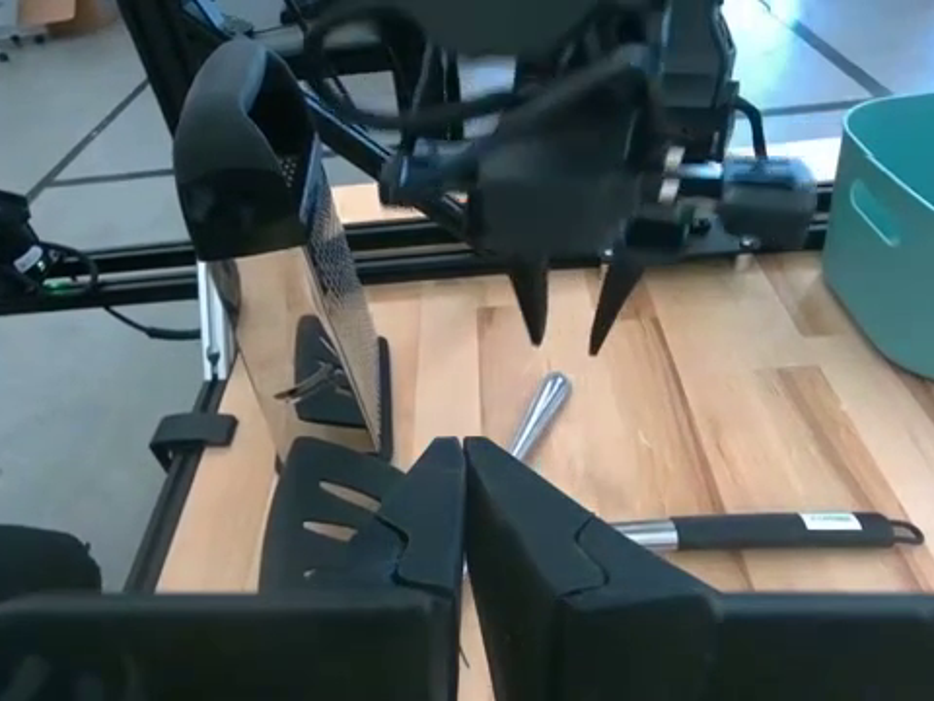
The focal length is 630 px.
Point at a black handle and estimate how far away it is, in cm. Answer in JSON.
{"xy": [829, 528], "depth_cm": 32.4}
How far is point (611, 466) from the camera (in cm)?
39.2
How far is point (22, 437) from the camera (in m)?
1.669
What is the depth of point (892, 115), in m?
0.438
